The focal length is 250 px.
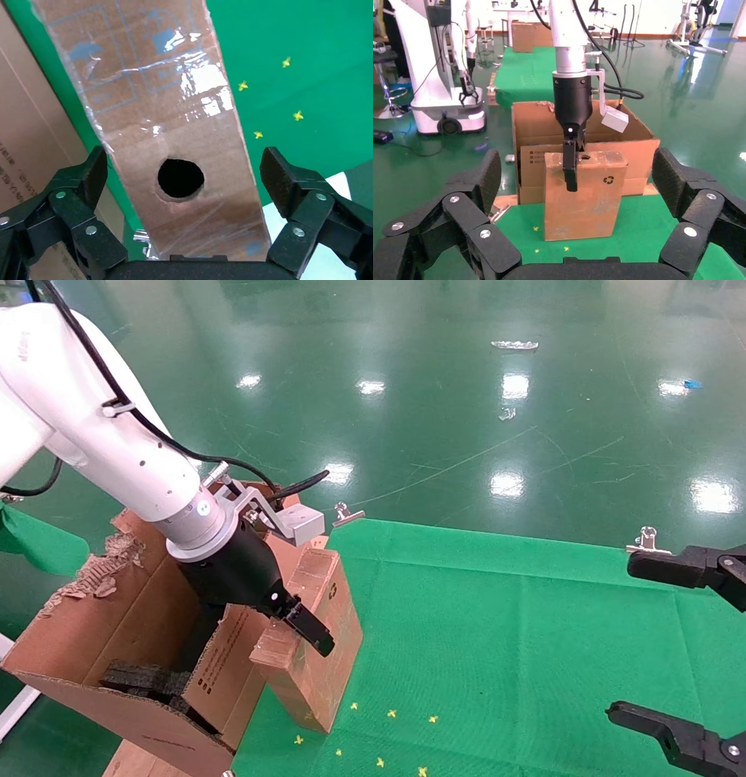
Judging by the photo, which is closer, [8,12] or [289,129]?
[8,12]

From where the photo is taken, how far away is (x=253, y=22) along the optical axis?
0.310 meters

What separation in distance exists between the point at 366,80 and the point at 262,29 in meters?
0.180

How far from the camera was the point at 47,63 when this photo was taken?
270 millimetres

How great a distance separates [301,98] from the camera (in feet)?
1.193

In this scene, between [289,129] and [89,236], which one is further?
[289,129]

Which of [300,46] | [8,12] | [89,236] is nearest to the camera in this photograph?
[89,236]

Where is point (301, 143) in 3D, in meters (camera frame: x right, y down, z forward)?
(0.171, 0.005, 0.391)

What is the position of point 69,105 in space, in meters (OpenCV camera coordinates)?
(-0.139, -0.041, 0.291)

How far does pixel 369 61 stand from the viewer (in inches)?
14.31

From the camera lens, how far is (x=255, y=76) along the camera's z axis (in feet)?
1.104

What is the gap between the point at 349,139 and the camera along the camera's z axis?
40.7 centimetres

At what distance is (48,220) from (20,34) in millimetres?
234

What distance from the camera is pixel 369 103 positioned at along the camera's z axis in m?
0.390

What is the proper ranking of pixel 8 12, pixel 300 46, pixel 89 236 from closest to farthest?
pixel 89 236 < pixel 8 12 < pixel 300 46

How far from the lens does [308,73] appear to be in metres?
0.351

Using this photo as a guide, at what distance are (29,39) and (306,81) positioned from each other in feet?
1.126

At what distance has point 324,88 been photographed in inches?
14.38

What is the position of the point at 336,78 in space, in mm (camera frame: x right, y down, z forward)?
(207, -84, 363)

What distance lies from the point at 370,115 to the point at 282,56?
183mm

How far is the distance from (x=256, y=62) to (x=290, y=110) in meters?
0.088

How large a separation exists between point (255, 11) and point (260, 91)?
97 millimetres
